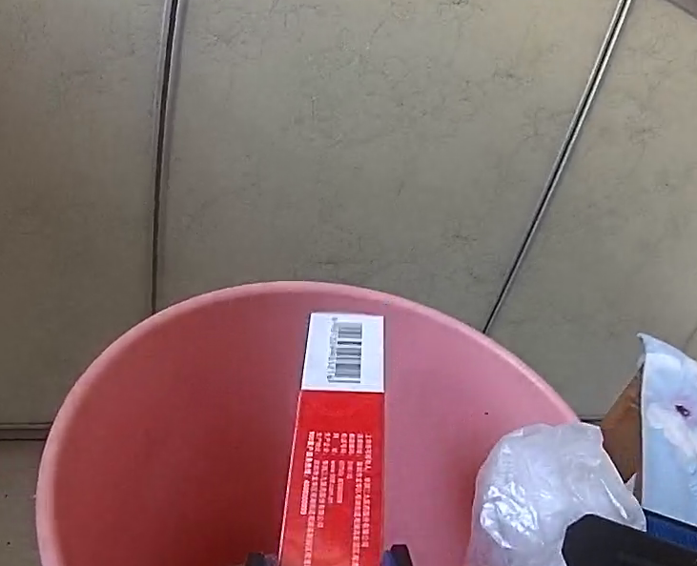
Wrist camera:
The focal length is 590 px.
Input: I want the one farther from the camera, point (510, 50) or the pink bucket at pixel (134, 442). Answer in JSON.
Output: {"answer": "point (510, 50)"}
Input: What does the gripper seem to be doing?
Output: Holding a box over a bucket, perhaps to drop it in
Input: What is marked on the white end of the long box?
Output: It has a black barcode printed on it.
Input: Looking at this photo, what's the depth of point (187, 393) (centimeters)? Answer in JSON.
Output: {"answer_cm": 25.5}
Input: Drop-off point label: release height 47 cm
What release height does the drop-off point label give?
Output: The label gives a release height of 47 cm.
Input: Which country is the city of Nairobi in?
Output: Nairobi is in Kenya.
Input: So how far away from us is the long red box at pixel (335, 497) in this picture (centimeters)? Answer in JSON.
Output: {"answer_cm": 12.8}
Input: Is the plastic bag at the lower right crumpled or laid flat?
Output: Crumpled
